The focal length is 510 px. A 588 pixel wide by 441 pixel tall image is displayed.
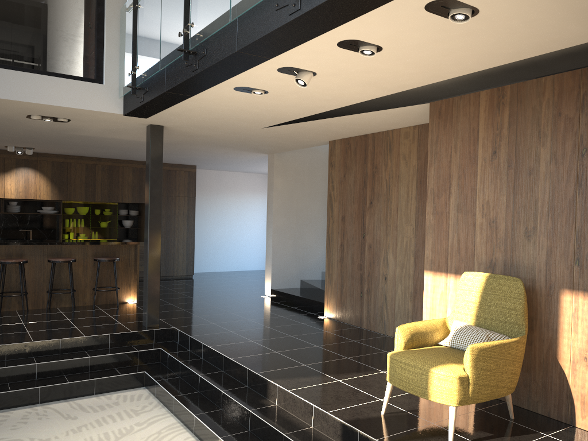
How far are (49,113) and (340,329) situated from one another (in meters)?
4.62

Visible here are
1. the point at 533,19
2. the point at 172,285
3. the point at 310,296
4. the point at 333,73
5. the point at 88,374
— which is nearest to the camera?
the point at 533,19

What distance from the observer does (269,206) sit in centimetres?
964

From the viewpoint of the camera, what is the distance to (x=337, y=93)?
4.80 meters

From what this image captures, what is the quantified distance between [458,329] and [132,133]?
5.52m

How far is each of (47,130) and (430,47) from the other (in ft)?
19.9

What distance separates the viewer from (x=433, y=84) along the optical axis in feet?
18.3

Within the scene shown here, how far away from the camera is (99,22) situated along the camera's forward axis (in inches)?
235

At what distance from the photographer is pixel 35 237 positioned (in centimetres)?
1111

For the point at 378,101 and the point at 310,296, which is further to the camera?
the point at 310,296

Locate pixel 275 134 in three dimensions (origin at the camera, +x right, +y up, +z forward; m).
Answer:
(-0.27, 1.33, 7.30)

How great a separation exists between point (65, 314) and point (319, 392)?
467 cm

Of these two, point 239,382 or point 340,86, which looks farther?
point 239,382

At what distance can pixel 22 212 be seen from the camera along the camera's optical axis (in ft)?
35.9

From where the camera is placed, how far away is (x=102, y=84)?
6017 mm

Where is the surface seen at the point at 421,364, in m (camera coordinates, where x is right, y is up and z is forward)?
(0.91, -0.98, 3.64)

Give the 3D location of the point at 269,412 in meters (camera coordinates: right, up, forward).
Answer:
(-0.22, -1.61, 4.43)

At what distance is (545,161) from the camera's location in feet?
13.3

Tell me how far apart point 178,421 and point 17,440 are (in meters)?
1.43

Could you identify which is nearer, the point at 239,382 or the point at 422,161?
the point at 239,382

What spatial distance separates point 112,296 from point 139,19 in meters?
4.76

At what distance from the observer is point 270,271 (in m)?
9.59

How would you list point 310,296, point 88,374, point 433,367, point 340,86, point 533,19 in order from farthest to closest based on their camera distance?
1. point 310,296
2. point 88,374
3. point 340,86
4. point 433,367
5. point 533,19
